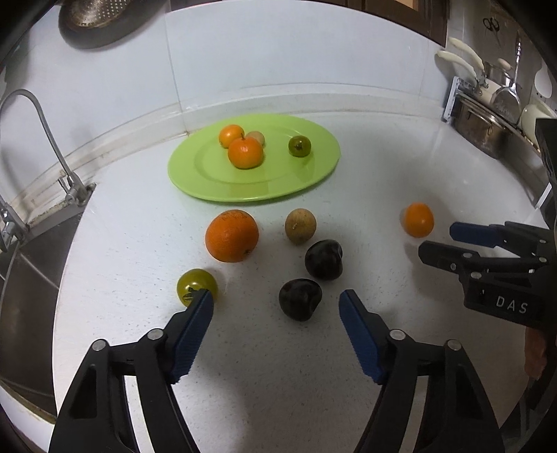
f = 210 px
In this image, which is closer: the green plate at (202, 170) or the tan round fruit at (300, 225)?
tan round fruit
In the real world, how wide is the tan round fruit at (300, 225)? Give it in cm. Digits only.
3
what depth is the green tomato at (194, 280) at
Give it in cm. Digits only.
13
